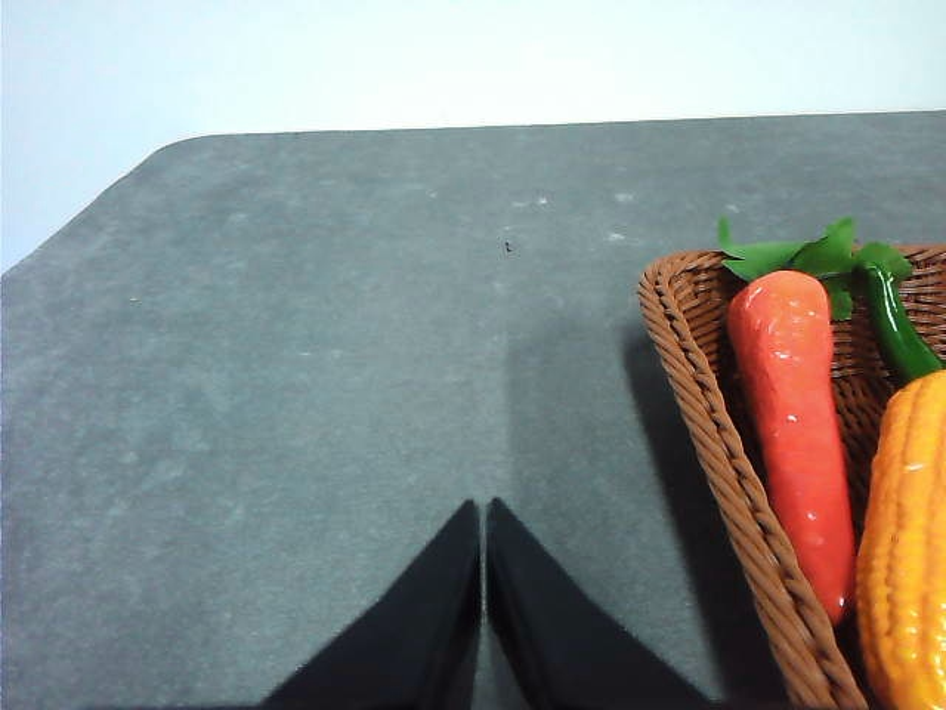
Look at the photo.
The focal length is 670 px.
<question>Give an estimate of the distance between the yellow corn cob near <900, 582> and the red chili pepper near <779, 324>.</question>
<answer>Approx. 11.0 centimetres.</answer>
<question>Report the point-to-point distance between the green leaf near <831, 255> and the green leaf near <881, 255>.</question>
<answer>Approx. 2.1 centimetres.</answer>
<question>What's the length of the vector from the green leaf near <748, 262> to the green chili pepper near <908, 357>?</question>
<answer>Approx. 7.6 centimetres.</answer>
